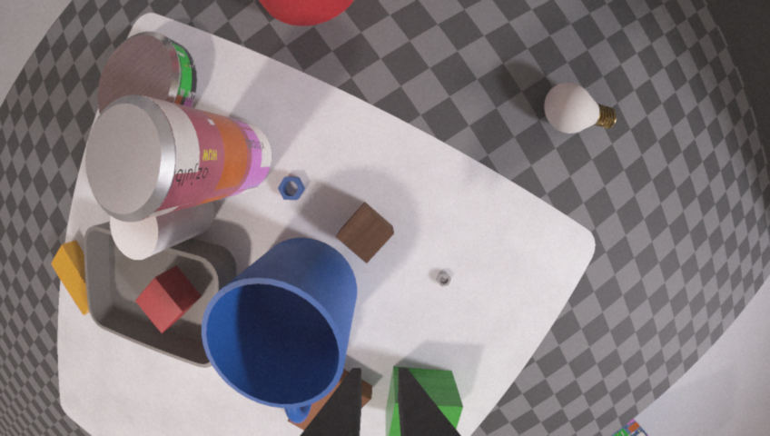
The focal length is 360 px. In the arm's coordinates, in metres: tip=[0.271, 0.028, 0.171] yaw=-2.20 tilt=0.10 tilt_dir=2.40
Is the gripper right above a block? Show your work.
Block: at (365, 232)
Where the gripper would land: (381, 277)
Offset right in the image ≈ -0.010 m
Offset up in the image ≈ 0.039 m
Image right, in the arm's axes = (cos(yaw), sin(yaw)) = (cos(-2.20), sin(-2.20)) = (-0.589, -0.808)
Image up, in the arm's axes = (-sin(yaw), cos(yaw)) = (0.808, -0.589)
Move = offset right × image right + offset up × image up = -0.010 × (-0.589, -0.808) + 0.039 × (0.808, -0.589) = (0.037, -0.015) m
Target = tip + move = (0.271, 0.028) + (0.037, -0.015) = (0.308, 0.013) m
Distance to move = √(0.037² + (-0.015)²) = 0.040 m
Lined up (within 0.02 m)? 0.040 ≥ 0.02, so no
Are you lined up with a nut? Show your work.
Nut: at (443, 282)
Where the gripper would land: (381, 277)
Offset right in the image ≈ 0.047 m
Offset up in the image ≈ -0.004 m
Image right, in the arm's axes = (cos(yaw), sin(yaw)) = (cos(-2.20), sin(-2.20)) = (-0.589, -0.808)
Image up, in the arm's axes = (-sin(yaw), cos(yaw)) = (0.808, -0.589)
Move = offset right × image right + offset up × image up = 0.047 × (-0.589, -0.808) + (-0.004) × (0.808, -0.589) = (-0.031, -0.036) m
Target = tip + move = (0.271, 0.028) + (-0.031, -0.036) = (0.240, -0.008) m
Distance to move = √((-0.031)² + (-0.036)²) = 0.048 m
Lined up (within 0.02 m)? 0.048 ≥ 0.02, so no
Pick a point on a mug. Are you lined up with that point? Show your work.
Mug: at (283, 327)
Where the gripper would land: (381, 277)
Offset right in the image ≈ -0.076 m
Offset up in the image ≈ -0.043 m
Image right, in the arm's axes = (cos(yaw), sin(yaw)) = (cos(-2.20), sin(-2.20)) = (-0.589, -0.808)
Image up, in the arm's axes = (-sin(yaw), cos(yaw)) = (0.808, -0.589)
Move = offset right × image right + offset up × image up = -0.076 × (-0.589, -0.808) + (-0.043) × (0.808, -0.589) = (0.010, 0.087) m
Target = tip + move = (0.271, 0.028) + (0.010, 0.087) = (0.281, 0.115) m
Distance to move = √(0.010² + 0.087²) = 0.088 m
Lined up (within 0.02 m)? 0.088 ≥ 0.02, so no
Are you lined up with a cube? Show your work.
Cube: at (436, 389)
Where the gripper would land: (381, 277)
Offset right in the image ≈ 0.041 m
Offset up in the image ≈ -0.082 m
Image right, in the arm's axes = (cos(yaw), sin(yaw)) = (cos(-2.20), sin(-2.20)) = (-0.589, -0.808)
Image up, in the arm's axes = (-sin(yaw), cos(yaw)) = (0.808, -0.589)
Move = offset right × image right + offset up × image up = 0.041 × (-0.589, -0.808) + (-0.082) × (0.808, -0.589) = (-0.090, 0.015) m
Target = tip + move = (0.271, 0.028) + (-0.090, 0.015) = (0.181, 0.043) m
Distance to move = √((-0.090)² + 0.015²) = 0.091 m
Lined up (within 0.02 m)? 0.091 ≥ 0.02, so no
